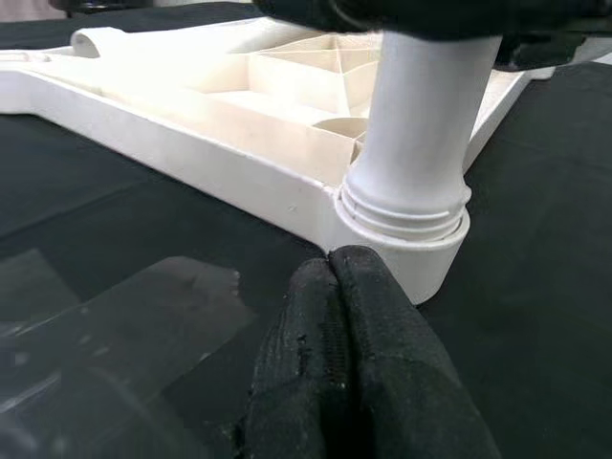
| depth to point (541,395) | 0.127m |
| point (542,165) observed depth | 0.268m |
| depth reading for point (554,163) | 0.273m |
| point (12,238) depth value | 0.172m |
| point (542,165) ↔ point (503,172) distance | 0.037m |
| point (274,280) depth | 0.163m |
